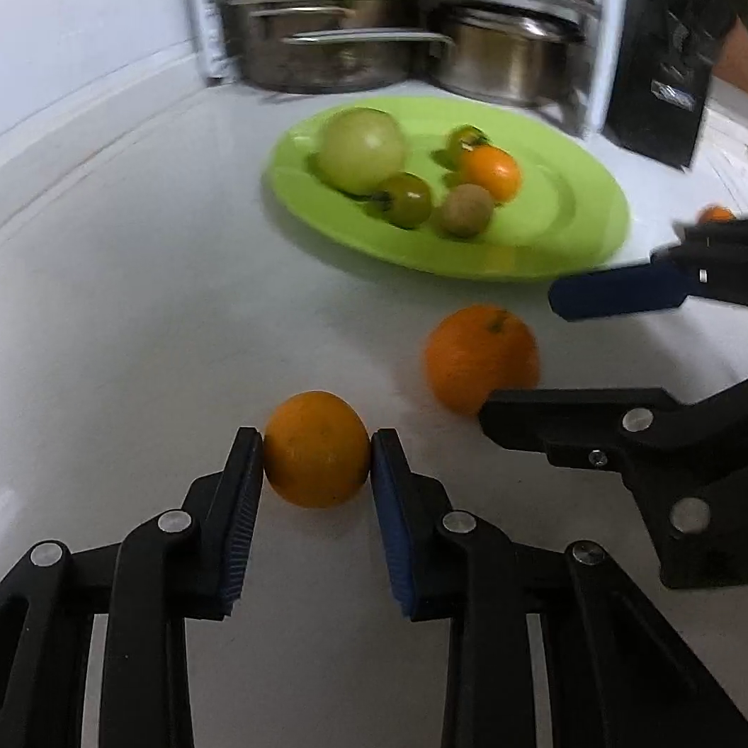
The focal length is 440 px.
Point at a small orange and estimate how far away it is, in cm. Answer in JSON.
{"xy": [314, 448], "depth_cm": 11.1}
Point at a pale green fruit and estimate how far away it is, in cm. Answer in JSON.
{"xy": [362, 151], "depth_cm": 20.8}
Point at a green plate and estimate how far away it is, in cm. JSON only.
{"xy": [567, 218], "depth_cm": 21.2}
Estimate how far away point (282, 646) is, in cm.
10.2
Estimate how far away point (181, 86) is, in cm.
39.5
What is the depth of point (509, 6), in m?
0.310
